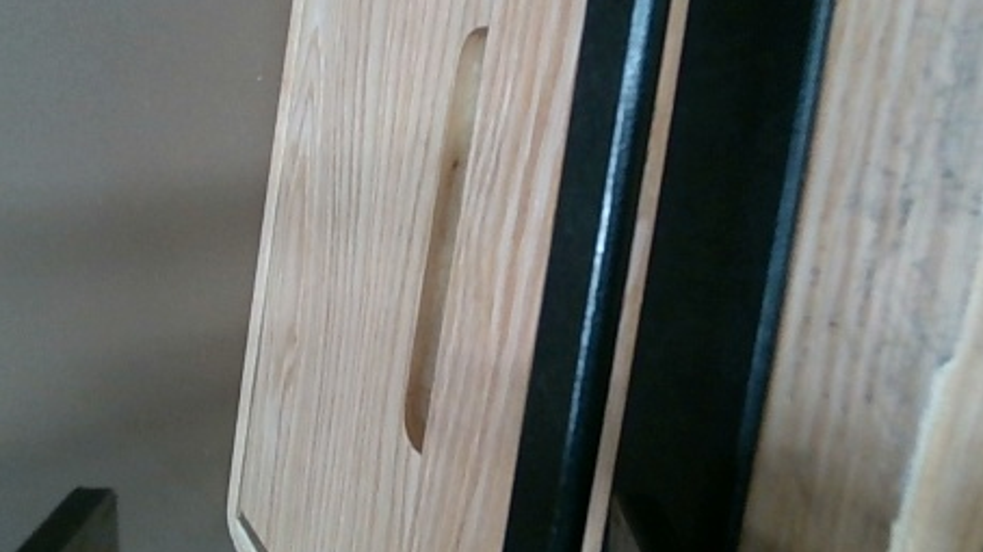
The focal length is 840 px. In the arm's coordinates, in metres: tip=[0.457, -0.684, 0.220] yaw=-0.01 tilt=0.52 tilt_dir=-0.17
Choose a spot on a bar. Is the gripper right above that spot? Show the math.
Bar: pixel (585, 291)
Going straight down, the gripper lands at: (132, 217)
Gap right in the image ≈ 0.022 m
Gap up in the image ≈ 0.043 m, ignoring height (the point only appears below the landing spot because of the viewpoint)
Image right, in the arm's axes = (cos(yaw), sin(yaw)) = (cos(-0.01), sin(-0.01)) = (1.000, -0.010)
Image up, in the arm's axes = (-sin(yaw), cos(yaw)) = (0.010, 1.000)
Move = gap right × image right + gap up × image up = 0.022 × (1.000, -0.010) + 0.043 × (0.010, 1.000) = (0.022, 0.043) m
Goal = tip + move = (0.457, -0.684) + (0.022, 0.043) = (0.479, -0.641) m
Length of the move = √(0.022² + 0.043²) = 0.048 m
Lined up (within 0.02 m)? 0.048 ≥ 0.02, so no
